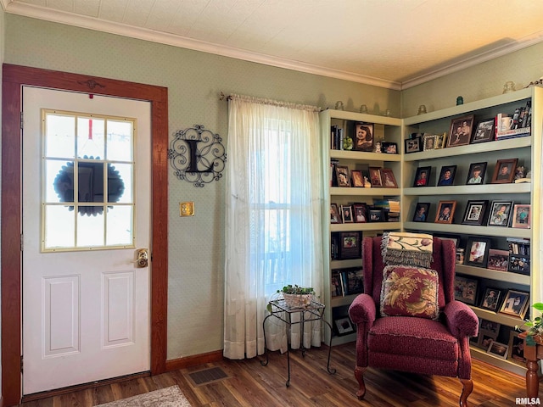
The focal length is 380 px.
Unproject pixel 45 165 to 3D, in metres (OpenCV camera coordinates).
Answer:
(-1.53, -0.26, 2.58)

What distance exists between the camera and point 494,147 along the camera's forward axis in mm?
3078

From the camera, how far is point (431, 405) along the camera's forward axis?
2.46 metres

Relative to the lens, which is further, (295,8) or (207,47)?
(207,47)

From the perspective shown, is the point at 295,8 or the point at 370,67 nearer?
the point at 295,8

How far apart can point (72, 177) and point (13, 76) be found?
2.39 feet

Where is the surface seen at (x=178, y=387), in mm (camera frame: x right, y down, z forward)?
(-660, 1312, 2703)

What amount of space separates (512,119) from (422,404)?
224 cm

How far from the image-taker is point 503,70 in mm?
3225

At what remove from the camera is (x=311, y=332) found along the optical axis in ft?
11.4

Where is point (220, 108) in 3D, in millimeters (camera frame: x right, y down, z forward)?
(-430, -792, 3186)

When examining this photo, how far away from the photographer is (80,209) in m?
2.69

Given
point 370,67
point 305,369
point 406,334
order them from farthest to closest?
1. point 370,67
2. point 305,369
3. point 406,334

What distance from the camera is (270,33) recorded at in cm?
290

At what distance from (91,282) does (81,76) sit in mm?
1458

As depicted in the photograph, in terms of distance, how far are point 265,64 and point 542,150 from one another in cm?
230

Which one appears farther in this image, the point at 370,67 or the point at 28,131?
the point at 370,67

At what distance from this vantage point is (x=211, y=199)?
3.15 m

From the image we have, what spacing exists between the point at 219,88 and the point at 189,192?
90cm

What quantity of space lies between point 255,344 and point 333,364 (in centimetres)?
66

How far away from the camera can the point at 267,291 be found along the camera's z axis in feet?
10.9

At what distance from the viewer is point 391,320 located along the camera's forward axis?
2674 millimetres

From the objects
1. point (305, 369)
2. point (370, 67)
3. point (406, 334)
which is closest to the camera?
point (406, 334)
